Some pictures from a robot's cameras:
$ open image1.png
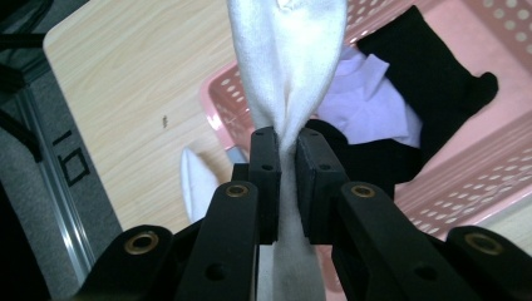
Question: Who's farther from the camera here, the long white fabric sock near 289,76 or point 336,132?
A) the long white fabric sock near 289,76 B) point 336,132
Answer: B

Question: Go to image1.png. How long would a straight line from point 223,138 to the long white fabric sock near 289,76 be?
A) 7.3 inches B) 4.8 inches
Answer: B

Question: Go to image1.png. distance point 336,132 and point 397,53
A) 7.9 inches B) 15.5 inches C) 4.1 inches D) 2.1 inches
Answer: C

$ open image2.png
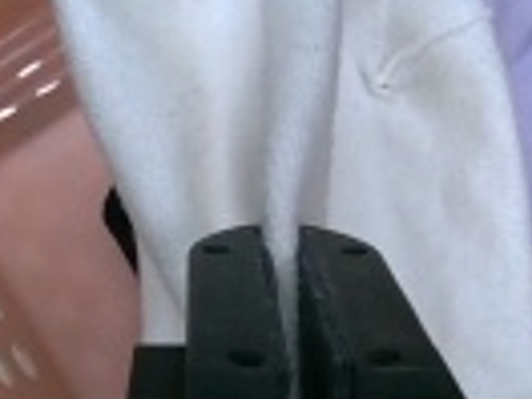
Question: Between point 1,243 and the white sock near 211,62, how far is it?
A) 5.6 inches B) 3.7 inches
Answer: B

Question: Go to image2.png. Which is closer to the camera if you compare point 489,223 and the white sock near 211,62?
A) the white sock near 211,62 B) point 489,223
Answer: A

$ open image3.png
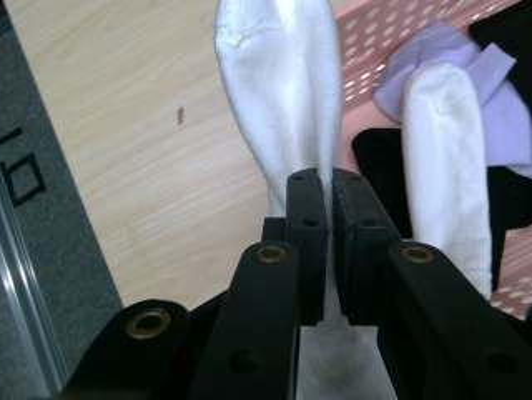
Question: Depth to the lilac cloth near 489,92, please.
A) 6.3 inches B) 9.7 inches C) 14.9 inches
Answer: B

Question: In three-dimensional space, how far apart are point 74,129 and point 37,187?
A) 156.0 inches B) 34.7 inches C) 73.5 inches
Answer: B

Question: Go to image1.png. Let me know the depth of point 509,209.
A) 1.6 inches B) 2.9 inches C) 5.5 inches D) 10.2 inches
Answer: D

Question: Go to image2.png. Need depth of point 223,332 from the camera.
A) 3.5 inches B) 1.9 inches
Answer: A

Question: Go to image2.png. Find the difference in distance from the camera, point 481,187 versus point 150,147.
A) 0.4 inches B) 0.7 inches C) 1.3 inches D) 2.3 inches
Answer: C

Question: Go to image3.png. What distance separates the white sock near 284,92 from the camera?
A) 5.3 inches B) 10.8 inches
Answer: A

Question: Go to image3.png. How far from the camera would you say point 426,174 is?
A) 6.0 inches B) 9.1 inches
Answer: B

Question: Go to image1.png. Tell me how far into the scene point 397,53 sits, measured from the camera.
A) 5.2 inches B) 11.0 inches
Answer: B

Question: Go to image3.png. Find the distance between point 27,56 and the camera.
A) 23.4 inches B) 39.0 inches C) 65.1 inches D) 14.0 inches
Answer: D

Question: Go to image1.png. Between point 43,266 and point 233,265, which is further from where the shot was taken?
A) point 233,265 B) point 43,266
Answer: B

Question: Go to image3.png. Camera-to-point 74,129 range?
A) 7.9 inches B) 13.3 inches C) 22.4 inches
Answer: B

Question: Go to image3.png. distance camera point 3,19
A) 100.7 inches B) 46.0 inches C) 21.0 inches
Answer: B

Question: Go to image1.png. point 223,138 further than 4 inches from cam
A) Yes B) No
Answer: A

